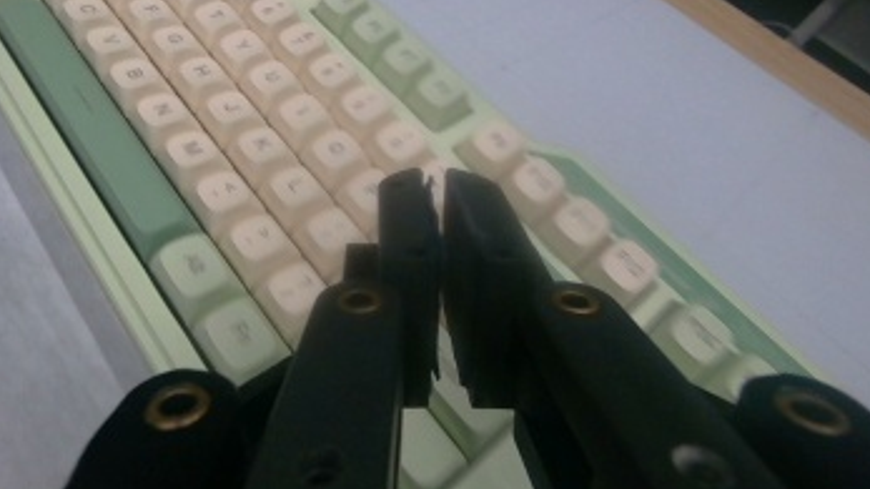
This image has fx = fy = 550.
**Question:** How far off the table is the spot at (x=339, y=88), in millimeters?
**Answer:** 34 mm

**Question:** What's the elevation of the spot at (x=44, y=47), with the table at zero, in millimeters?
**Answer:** 28 mm

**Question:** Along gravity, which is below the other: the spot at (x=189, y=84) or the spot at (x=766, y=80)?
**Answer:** the spot at (x=766, y=80)

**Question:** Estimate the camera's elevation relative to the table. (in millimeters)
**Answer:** 165 mm

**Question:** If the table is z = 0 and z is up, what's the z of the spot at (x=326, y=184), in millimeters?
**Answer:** 27 mm

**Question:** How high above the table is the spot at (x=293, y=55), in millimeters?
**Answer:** 33 mm

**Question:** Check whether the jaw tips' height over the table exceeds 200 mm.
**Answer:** no

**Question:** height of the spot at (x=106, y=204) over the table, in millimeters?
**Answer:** 19 mm

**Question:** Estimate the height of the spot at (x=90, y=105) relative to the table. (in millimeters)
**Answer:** 28 mm

